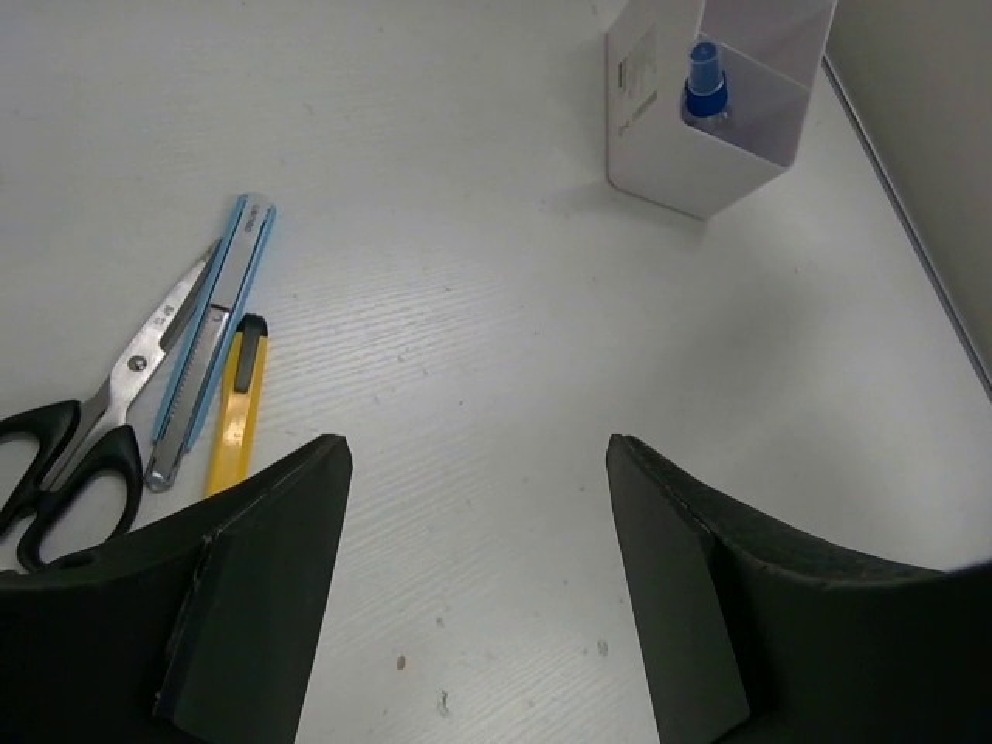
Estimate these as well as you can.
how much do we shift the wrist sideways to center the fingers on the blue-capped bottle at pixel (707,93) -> 12.2 centimeters to the right.
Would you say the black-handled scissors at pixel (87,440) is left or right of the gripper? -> Left.
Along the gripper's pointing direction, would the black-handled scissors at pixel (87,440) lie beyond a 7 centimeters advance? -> No.
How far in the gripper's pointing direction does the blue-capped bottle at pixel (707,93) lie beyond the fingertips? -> 25.4 centimeters.
